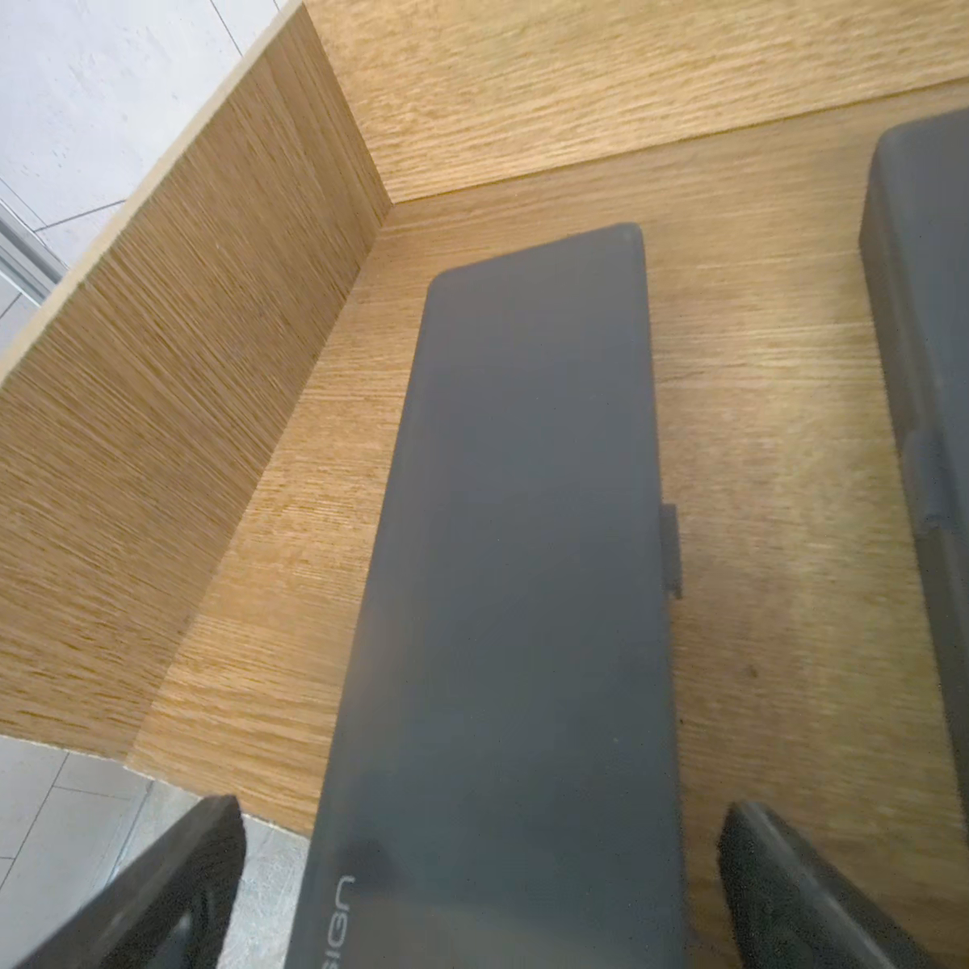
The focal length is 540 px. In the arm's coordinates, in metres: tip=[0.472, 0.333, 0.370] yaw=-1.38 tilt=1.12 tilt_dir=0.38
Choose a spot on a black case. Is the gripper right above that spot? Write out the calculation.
Black case: at (526, 546)
Going straight down, the gripper lands at: (485, 817)
Error right in the picture ~ 0.010 m
Error up in the picture ~ 0.048 m
Picture right, in the arm's axes = (cos(yaw), sin(yaw)) = (cos(-1.38), sin(-1.38)) = (0.190, -0.982)
Picture up, in the arm's axes = (-sin(yaw), cos(yaw)) = (0.982, 0.190)
Move = error right * picture right + error up * picture up = 0.010 * (0.190, -0.982) + 0.048 * (0.982, 0.190) = (0.049, -0.001) m
New position = tip + move = (0.472, 0.333) + (0.049, -0.001) = (0.521, 0.332) m
Distance to move = sqrt(0.049**2 + (-0.001)**2) = 0.049 m
Lined up (within 0.02 m)? 0.049 >= 0.02, so no
